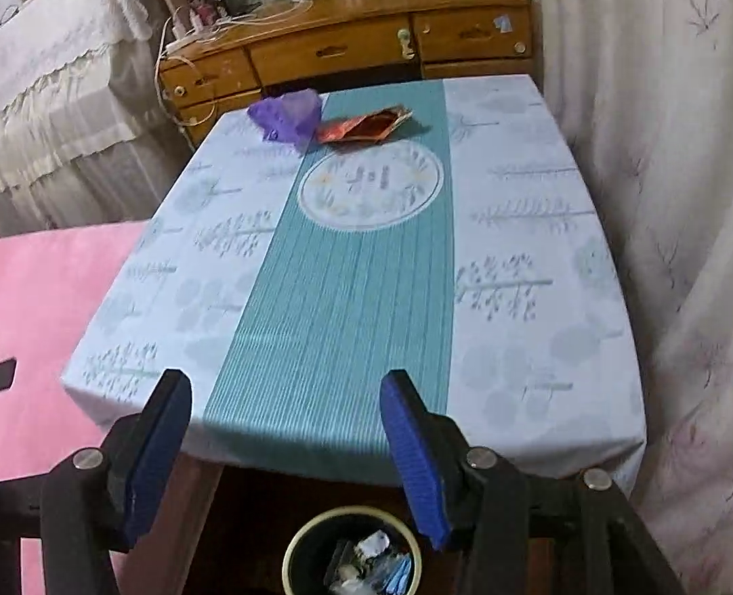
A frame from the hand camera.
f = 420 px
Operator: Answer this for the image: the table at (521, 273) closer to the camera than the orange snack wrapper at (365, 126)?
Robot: Yes
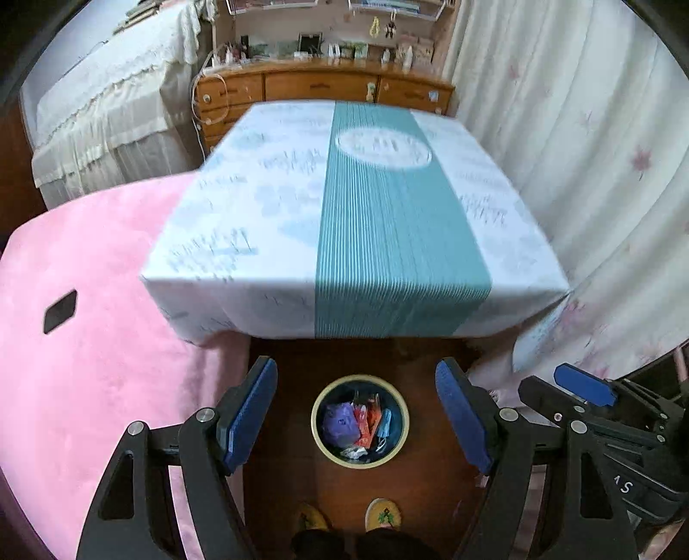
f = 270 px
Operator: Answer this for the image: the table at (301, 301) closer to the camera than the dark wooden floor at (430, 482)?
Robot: Yes
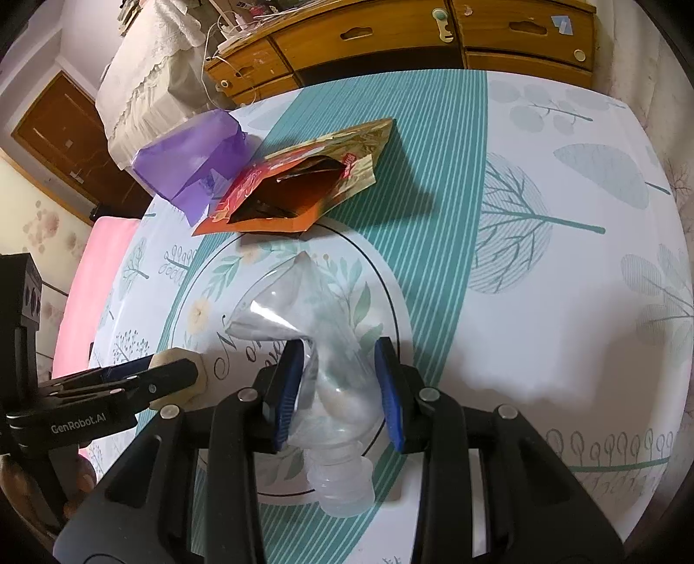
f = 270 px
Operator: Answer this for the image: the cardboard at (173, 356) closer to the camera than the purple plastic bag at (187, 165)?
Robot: Yes
